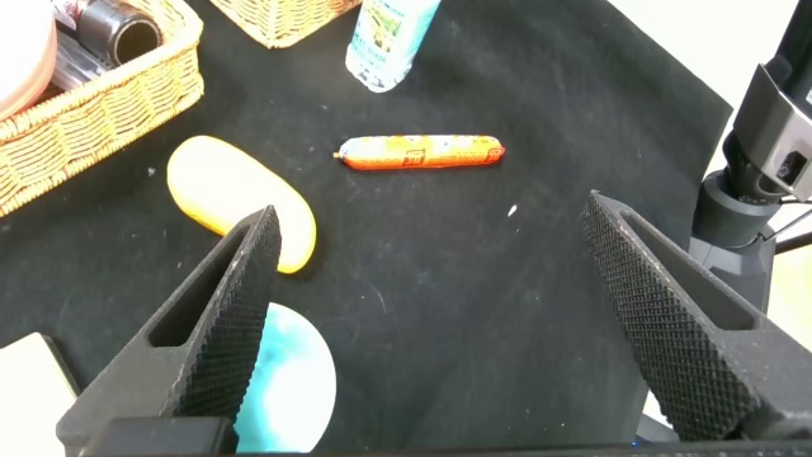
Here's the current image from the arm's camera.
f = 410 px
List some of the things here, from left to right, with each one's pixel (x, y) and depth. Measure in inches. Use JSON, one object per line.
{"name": "wicker basket", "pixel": [43, 145], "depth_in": 9.9}
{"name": "black cylindrical container", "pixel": [116, 32], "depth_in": 11.2}
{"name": "yellow oblong object", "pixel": [212, 180], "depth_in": 10.8}
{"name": "orange sausage", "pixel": [381, 152], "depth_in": 14.1}
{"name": "clear plastic bottle", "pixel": [388, 34], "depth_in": 14.2}

